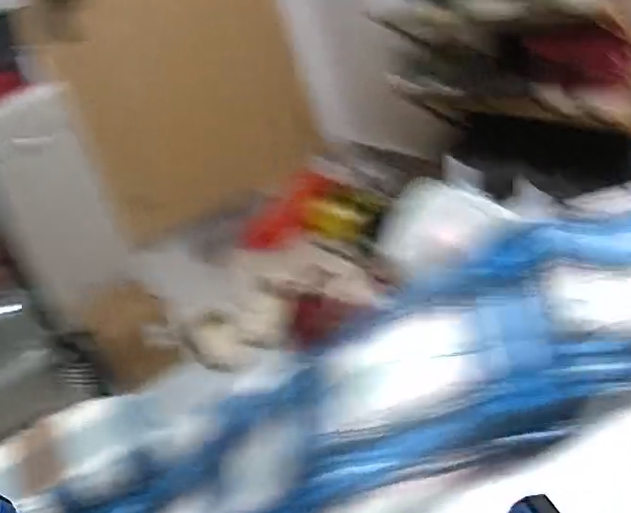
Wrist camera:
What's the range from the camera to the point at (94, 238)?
1466 mm.

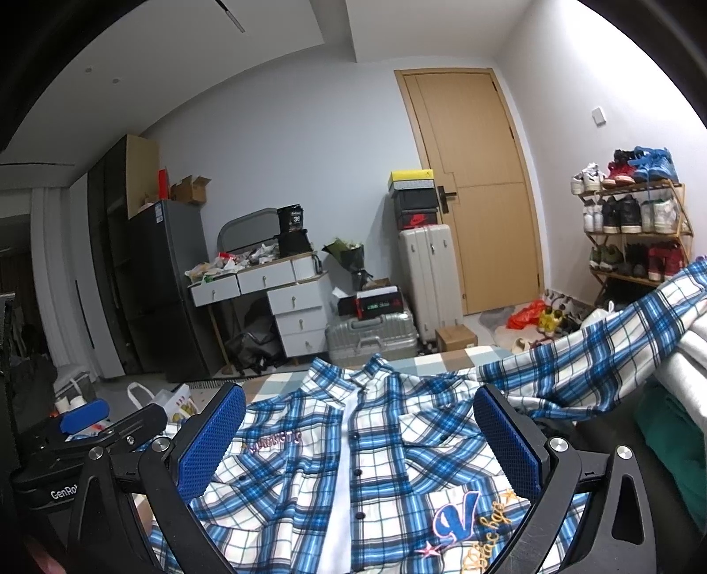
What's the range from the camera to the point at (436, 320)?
1544 mm.

